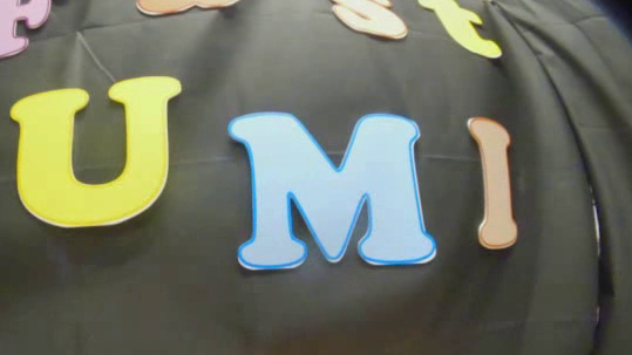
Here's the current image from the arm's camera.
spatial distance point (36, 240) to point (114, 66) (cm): 51.9
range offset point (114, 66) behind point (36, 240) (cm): 23.9
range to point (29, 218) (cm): 57.1
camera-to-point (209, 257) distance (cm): 64.5
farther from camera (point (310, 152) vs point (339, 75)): point (339, 75)
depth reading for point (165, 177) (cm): 68.4
